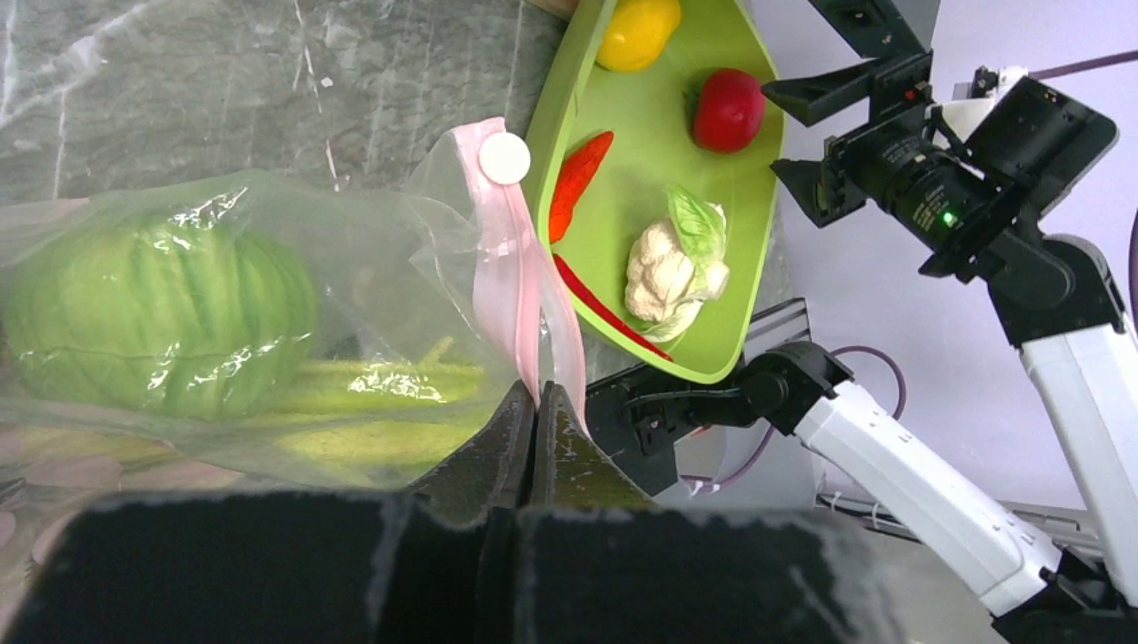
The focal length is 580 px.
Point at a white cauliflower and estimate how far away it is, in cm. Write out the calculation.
Location: (677, 278)
Edges: (643, 319), (719, 207)
Size in pixels = sqrt((719 - 643)^2 + (319 - 207)^2) = 135 px
Actual size: about 11.5 cm
Depth = focal length * actual size / size in pixels = 580 * 11.5 / 135 = 49.4 cm
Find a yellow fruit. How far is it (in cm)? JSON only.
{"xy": [634, 39], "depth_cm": 48.9}
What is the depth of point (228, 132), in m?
0.330
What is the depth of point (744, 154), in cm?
62.7
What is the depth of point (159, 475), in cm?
28.5
